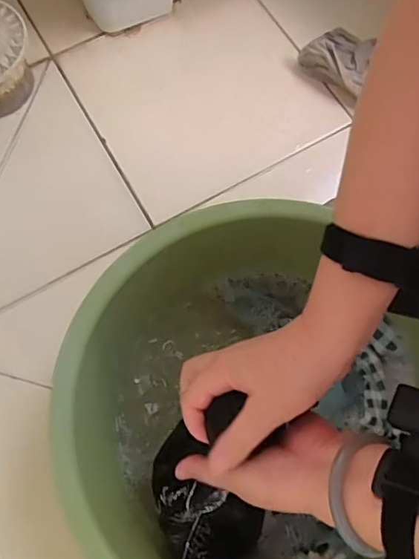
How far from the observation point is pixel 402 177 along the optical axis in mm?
311

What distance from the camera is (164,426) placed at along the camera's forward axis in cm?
52.6

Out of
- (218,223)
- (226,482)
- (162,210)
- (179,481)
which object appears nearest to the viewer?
(226,482)

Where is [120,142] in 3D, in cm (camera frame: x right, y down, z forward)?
(-11.7, -18.0, 67.2)

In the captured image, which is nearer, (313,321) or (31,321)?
(313,321)

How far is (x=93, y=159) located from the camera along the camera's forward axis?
66.2 centimetres

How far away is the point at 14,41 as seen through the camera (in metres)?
0.624

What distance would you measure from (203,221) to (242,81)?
0.335 metres

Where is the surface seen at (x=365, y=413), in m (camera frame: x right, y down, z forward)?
(0.150, 0.129, 0.510)

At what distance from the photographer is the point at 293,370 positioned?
1.109ft

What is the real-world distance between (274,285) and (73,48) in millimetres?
448

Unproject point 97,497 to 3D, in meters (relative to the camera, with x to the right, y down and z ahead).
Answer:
(-0.097, 0.188, 0.455)

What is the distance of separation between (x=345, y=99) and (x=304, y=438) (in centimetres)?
50.4

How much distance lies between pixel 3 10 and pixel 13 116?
0.135 m

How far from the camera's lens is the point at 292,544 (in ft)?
1.608

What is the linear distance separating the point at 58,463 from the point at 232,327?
222mm

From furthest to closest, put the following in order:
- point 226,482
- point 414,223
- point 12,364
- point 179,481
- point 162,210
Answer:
point 162,210 → point 12,364 → point 179,481 → point 226,482 → point 414,223

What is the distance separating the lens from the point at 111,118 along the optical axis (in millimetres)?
680

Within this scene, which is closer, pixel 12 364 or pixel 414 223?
pixel 414 223

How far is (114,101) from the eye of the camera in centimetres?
68.9

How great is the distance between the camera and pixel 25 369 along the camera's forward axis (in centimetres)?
58.4

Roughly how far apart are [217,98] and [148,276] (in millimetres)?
341

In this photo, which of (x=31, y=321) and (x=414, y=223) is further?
(x=31, y=321)
